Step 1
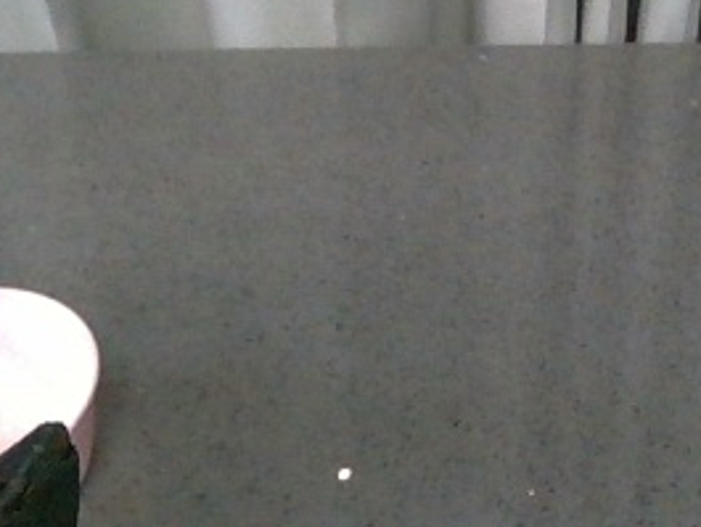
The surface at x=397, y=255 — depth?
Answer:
534 mm.
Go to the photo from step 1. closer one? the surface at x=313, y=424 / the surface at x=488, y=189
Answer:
The surface at x=313, y=424.
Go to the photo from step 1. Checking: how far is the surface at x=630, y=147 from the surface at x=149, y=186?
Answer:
281 mm.
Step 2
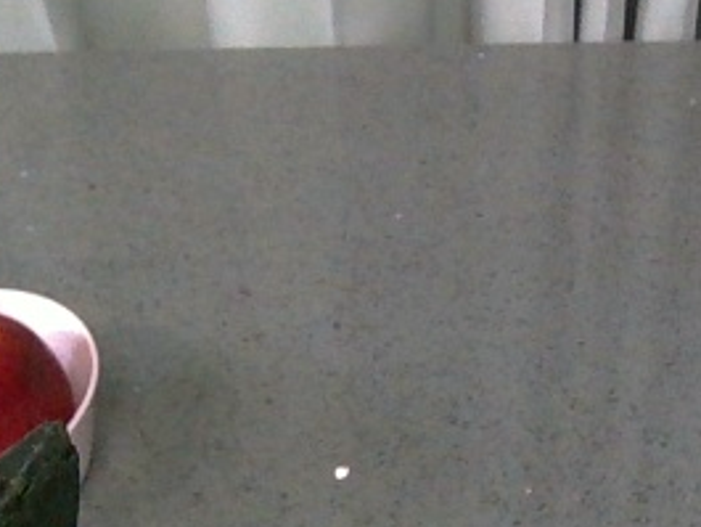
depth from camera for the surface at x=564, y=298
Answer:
498 mm.
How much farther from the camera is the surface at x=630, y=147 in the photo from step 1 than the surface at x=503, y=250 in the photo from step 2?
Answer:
85 mm.
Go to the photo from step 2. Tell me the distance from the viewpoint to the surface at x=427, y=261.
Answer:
529 mm.
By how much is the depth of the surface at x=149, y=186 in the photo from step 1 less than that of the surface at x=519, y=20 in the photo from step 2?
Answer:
114 mm.
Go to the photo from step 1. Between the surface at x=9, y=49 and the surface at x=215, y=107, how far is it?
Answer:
185 mm.
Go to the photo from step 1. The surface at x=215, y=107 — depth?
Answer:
680 mm.
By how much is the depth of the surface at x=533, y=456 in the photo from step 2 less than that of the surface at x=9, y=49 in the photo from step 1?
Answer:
346 mm.
